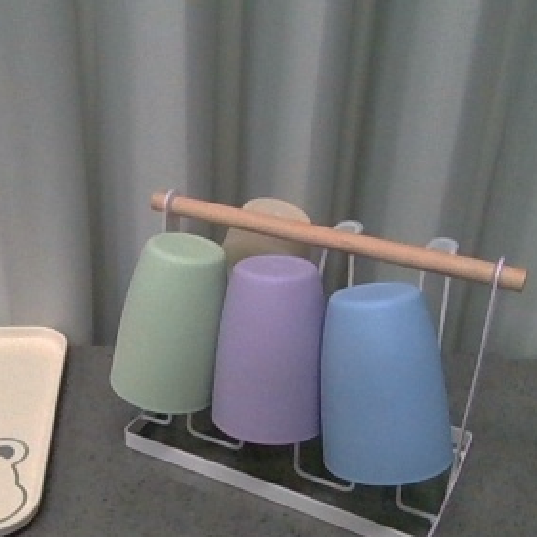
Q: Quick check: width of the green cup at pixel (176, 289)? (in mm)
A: 64
